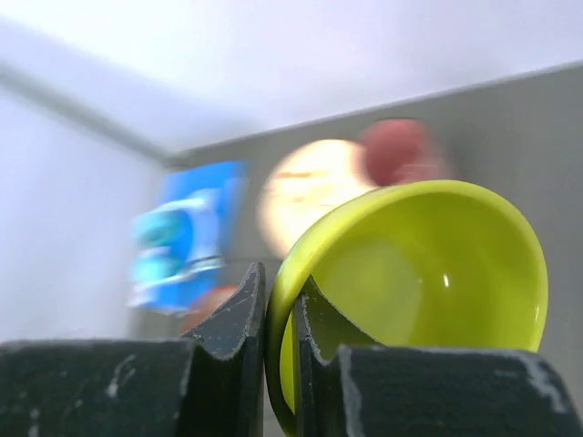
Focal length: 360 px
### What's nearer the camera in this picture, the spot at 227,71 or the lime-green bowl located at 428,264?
the lime-green bowl located at 428,264

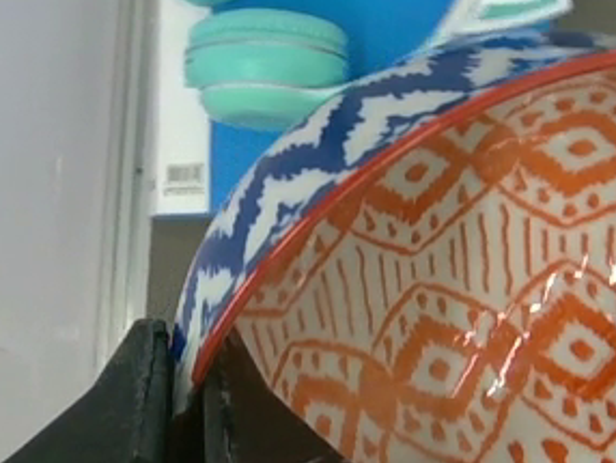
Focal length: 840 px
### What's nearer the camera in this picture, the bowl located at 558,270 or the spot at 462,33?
the bowl located at 558,270

